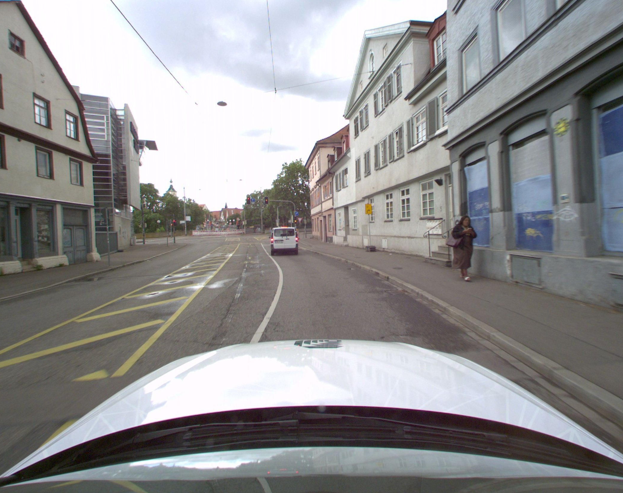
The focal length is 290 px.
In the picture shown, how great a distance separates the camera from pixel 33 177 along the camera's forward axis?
1473 cm

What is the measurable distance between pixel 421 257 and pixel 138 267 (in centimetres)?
1452

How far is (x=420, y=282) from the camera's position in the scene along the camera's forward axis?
24.6 feet

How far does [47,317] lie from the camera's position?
19.5 ft

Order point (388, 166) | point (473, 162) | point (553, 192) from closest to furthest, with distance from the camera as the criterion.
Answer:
point (553, 192)
point (473, 162)
point (388, 166)

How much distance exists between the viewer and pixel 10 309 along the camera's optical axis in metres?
6.93

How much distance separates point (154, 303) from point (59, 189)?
1497 centimetres

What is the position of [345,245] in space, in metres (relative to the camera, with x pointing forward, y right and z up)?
(24.35, 2.85, 0.09)

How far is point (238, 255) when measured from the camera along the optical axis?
20471mm

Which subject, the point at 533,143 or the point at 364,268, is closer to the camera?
the point at 533,143

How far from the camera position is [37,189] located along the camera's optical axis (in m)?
15.0

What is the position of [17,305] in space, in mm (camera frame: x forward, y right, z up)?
(7301, -7240, -1432)

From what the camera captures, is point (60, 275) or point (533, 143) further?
point (60, 275)

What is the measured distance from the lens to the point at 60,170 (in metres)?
16.4

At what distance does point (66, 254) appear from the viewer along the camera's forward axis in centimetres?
1722

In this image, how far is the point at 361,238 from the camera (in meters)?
21.0

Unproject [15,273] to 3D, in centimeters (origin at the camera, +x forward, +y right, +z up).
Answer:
(1350, -1356, -119)

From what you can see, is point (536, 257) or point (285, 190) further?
point (285, 190)

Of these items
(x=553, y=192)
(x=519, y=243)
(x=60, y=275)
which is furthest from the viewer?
(x=60, y=275)

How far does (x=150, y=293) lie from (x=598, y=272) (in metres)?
9.51

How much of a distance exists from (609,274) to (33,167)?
21717 millimetres

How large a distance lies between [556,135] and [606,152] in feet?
2.70

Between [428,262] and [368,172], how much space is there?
31.7 ft
